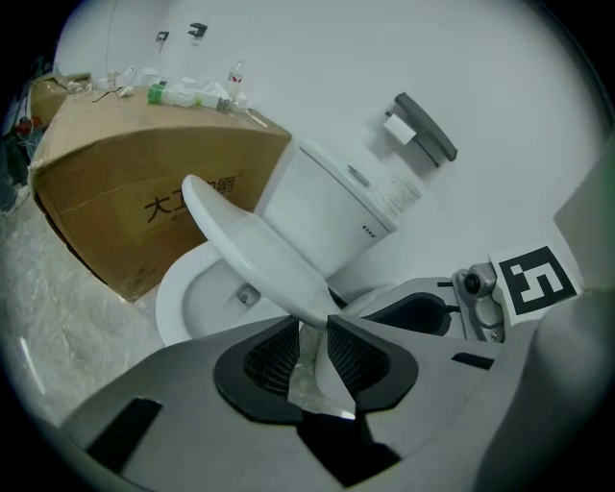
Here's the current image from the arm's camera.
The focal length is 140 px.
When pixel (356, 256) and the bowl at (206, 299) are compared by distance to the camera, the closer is the bowl at (206, 299).
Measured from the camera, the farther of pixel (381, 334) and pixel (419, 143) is pixel (419, 143).
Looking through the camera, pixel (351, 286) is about 0.88 m away.
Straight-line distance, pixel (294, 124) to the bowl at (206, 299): 0.74 m.
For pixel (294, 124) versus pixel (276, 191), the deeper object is pixel (294, 124).
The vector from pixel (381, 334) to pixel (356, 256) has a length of 0.38 m.
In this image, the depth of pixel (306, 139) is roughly 0.34 m.
